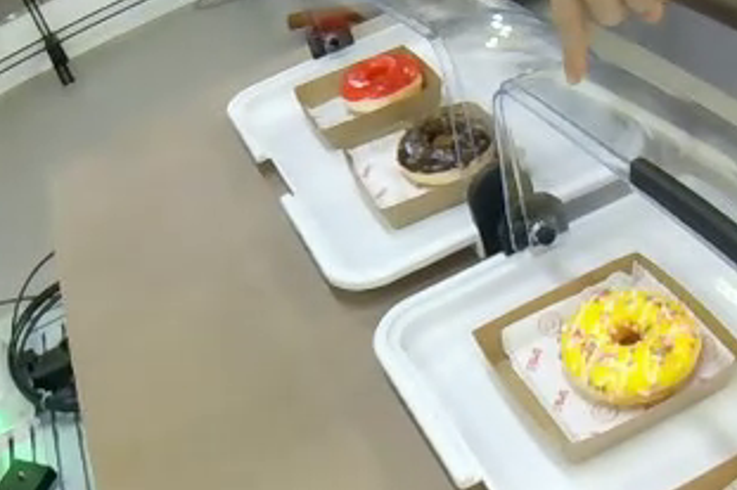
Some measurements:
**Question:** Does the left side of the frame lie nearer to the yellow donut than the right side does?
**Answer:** no

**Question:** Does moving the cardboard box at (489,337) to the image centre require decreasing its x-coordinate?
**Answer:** yes

